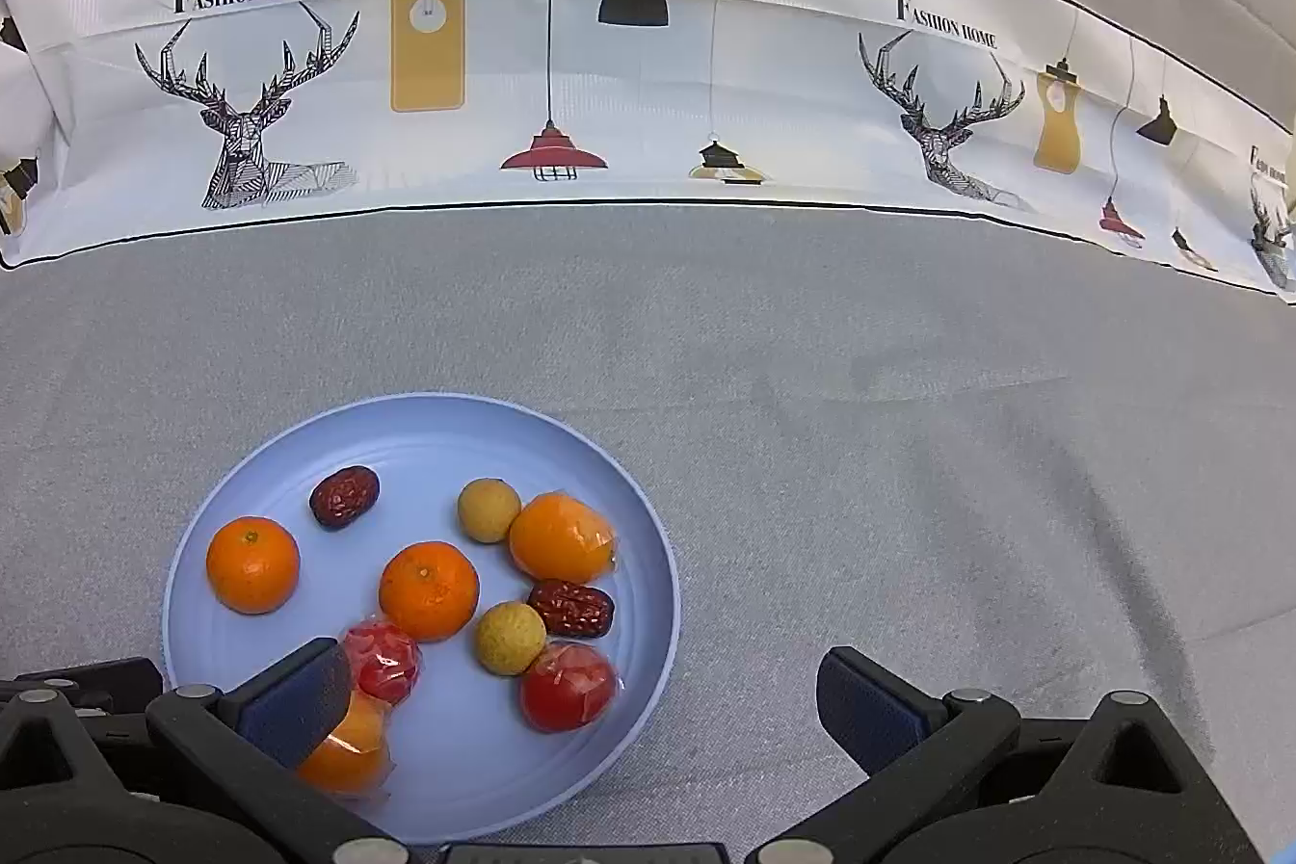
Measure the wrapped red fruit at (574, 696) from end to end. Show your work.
Real span ≈ 3.0 cm
Endpoints: (534, 663), (599, 717)
Span in pixels = √((599 - 534)² + (717 - 663)²) = 85 px
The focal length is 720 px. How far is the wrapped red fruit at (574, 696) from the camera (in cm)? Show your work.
Distance = focal length · real span / span in pixels = 720 · 3.0 / 85 = 25.4 cm
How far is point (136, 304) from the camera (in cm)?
39.9
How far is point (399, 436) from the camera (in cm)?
32.7
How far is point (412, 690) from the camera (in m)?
0.256
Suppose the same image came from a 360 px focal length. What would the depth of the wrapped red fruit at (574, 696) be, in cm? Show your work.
Distance = focal length · real span / span in pixels = 360 · 3.0 / 85 = 12.7 cm
